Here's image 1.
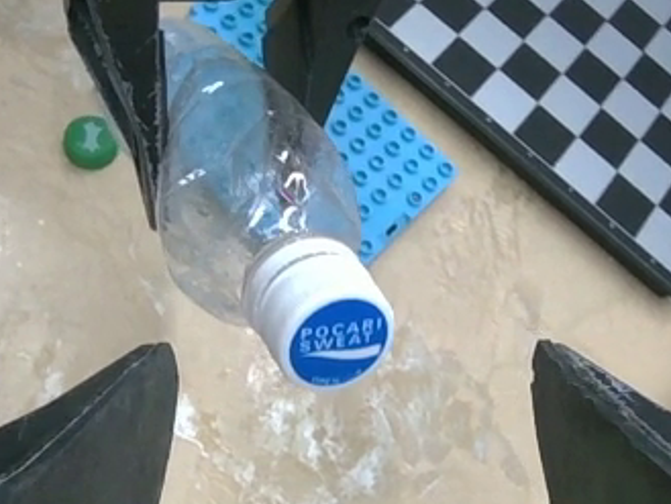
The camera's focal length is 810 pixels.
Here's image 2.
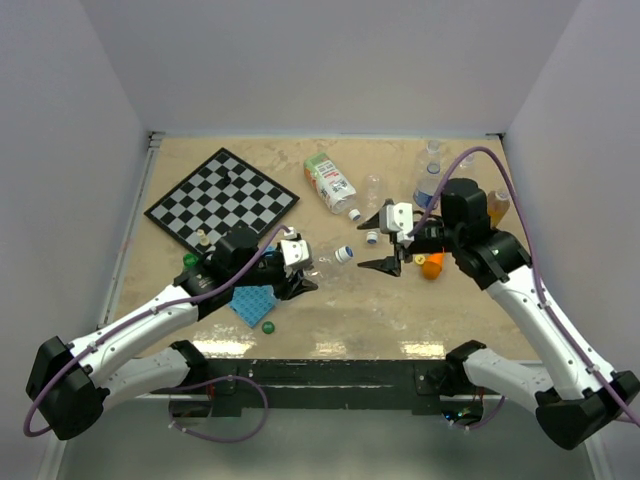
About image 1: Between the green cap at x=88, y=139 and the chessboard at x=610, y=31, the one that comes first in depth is the green cap.
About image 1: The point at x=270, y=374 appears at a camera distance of 44.1 centimeters.
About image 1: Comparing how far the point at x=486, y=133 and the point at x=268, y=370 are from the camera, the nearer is the point at x=268, y=370.
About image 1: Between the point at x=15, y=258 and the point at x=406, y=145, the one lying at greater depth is the point at x=406, y=145.
